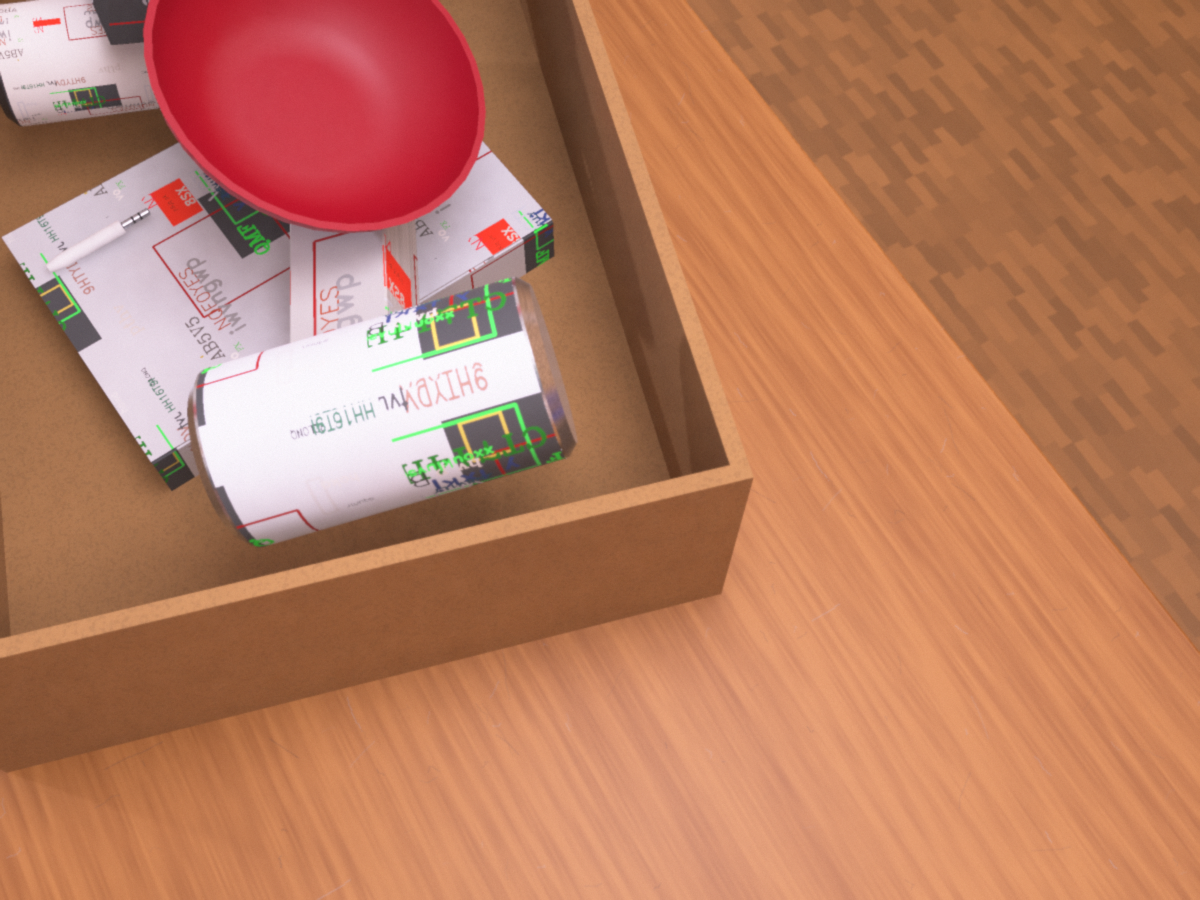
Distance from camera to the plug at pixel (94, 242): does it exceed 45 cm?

yes

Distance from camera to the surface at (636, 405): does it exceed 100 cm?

no

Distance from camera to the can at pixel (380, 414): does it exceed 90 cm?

no

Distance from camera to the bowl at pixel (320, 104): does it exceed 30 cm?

yes

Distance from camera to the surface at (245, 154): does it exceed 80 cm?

no

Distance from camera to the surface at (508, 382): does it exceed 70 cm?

no

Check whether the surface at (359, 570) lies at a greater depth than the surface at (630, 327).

no

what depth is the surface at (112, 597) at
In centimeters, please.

55.6

